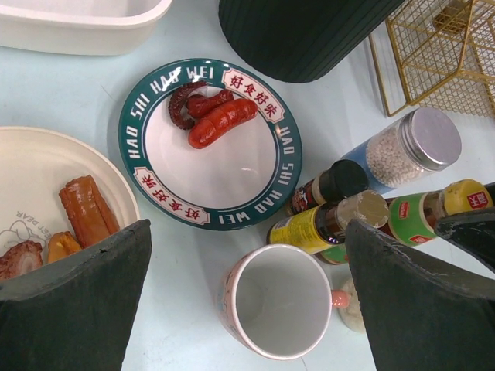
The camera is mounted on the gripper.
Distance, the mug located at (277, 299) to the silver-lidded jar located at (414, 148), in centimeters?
The distance is about 18.0cm.
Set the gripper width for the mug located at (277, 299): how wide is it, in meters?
0.084m
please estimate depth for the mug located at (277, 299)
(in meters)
The depth is 0.309m.
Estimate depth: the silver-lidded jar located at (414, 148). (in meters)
0.280m.
